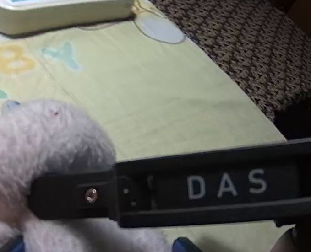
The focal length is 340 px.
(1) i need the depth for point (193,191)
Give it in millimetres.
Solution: Around 83 millimetres.
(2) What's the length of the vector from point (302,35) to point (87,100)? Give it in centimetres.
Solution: 96.4 centimetres or so.
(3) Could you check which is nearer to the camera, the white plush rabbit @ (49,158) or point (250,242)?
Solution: The white plush rabbit @ (49,158), I think.
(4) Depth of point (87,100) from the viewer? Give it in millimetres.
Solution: The depth is 280 millimetres.
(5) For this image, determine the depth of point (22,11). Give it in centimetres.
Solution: Roughly 28.8 centimetres from the viewpoint.
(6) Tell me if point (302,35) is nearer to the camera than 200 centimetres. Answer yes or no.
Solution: yes
